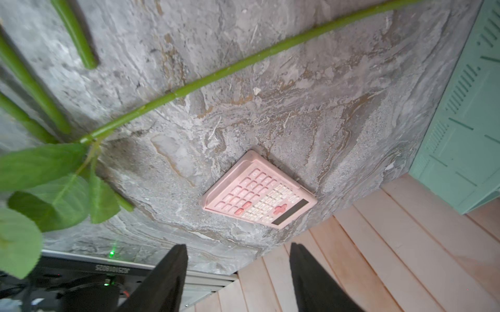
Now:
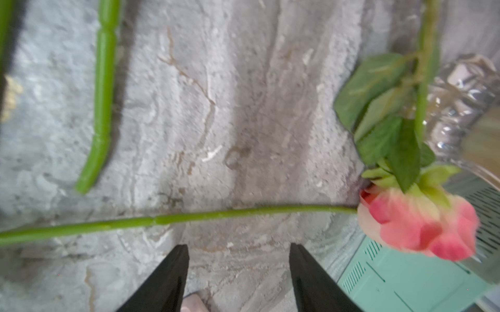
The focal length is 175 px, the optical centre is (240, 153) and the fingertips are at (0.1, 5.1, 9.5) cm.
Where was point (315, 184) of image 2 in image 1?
out of view
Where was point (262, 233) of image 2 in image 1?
[288, 65]
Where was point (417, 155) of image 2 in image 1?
out of view
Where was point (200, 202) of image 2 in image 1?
[194, 47]
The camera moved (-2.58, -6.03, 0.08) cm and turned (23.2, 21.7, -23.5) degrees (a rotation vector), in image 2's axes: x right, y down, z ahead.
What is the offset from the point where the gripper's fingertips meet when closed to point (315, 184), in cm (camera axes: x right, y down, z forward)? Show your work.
Same point in image 1: out of view, so can't triangulate
Depth by eye ≈ 14.7 cm
Right of the camera = (x - centre x) * depth / focal length = (315 - 240) * 14.7 / 175 = 6.3 cm
Down from the camera = (y - centre y) * depth / focal length = (184 - 153) * 14.7 / 175 = 2.6 cm
From the fingertips = (right, down, depth) - fingertips = (6.3, 2.6, 14.7) - (0.1, 5.1, 9.5) = (6.2, -2.5, 5.2) cm
Between the fingers? no
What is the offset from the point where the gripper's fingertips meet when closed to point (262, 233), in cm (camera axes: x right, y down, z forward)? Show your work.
Same point in image 1: (288, 65)
Lens distortion: small, but non-square pixels can throw off triangulation
Depth by eye ≈ 15.1 cm
Right of the camera ≈ 1.9 cm
Down from the camera ≈ 6.4 cm
From the fingertips = (right, down, depth) - fingertips = (1.9, 6.4, 15.1) - (0.1, 5.1, 9.5) = (1.8, 1.3, 5.6) cm
Between the fingers? no
